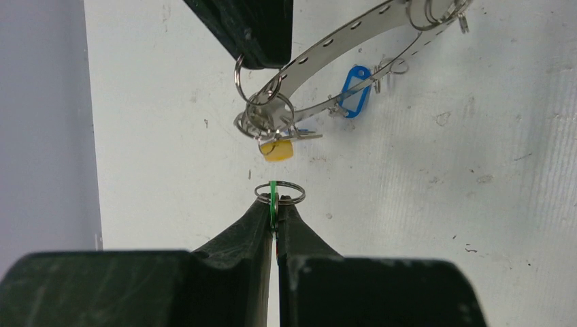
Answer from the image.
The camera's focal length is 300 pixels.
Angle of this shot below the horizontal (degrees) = 58
